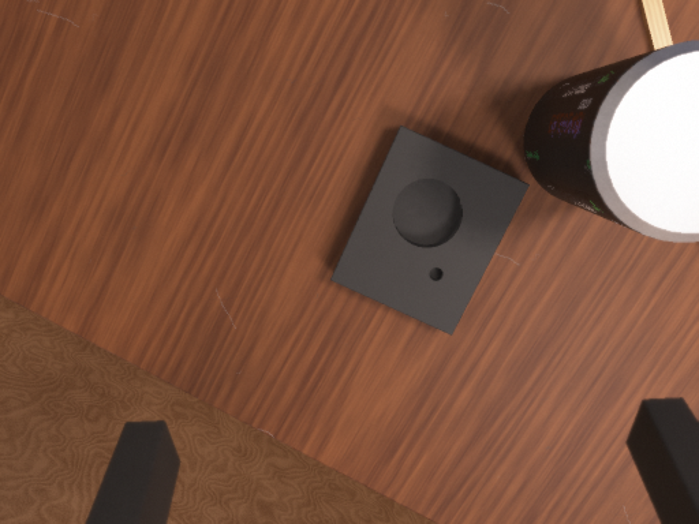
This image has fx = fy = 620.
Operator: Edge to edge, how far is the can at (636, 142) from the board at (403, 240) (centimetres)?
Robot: approximately 0.5 centimeters
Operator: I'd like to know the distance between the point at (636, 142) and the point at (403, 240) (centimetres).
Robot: approximately 13.8 centimeters
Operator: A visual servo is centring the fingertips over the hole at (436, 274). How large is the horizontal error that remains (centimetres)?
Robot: approximately 2.6 centimeters
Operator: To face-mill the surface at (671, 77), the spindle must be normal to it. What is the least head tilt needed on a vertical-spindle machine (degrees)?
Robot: approximately 0 degrees
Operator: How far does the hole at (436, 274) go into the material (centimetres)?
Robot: approximately 0.6 centimeters
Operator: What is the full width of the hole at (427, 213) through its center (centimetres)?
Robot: approximately 3.6 centimeters
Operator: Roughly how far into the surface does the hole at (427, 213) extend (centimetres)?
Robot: approximately 0.9 centimeters
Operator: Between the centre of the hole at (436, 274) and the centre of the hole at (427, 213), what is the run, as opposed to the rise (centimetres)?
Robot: approximately 3.2 centimeters
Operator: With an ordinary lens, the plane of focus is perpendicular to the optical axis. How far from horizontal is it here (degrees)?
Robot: approximately 13 degrees
